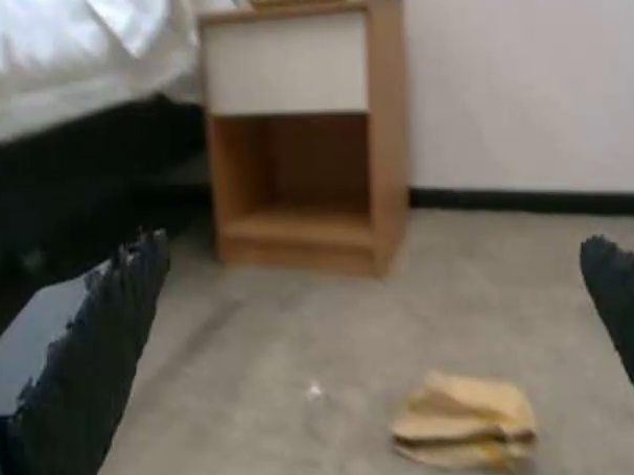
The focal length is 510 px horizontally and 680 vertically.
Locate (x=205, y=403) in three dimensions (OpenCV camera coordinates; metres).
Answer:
(-0.174, 0.195, 0.798)

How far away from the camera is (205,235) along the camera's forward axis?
1.380 m

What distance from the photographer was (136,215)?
1597mm

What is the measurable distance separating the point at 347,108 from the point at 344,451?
1.748 feet

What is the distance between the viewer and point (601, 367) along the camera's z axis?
0.773 meters

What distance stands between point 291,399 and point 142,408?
0.773 feet

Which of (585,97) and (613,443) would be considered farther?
(585,97)

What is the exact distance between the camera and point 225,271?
3.888 feet

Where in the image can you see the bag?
[464,421]

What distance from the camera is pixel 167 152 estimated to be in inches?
45.71

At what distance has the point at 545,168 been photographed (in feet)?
4.159

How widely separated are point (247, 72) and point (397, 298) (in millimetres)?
468

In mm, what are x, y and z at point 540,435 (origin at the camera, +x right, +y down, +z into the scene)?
(302, 201, 667)

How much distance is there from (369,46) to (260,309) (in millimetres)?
443

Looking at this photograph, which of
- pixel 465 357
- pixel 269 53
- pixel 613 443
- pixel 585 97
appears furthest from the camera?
pixel 585 97

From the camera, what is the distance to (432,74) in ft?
4.333

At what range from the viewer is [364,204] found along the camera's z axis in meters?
1.259

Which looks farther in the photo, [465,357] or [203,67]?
[203,67]
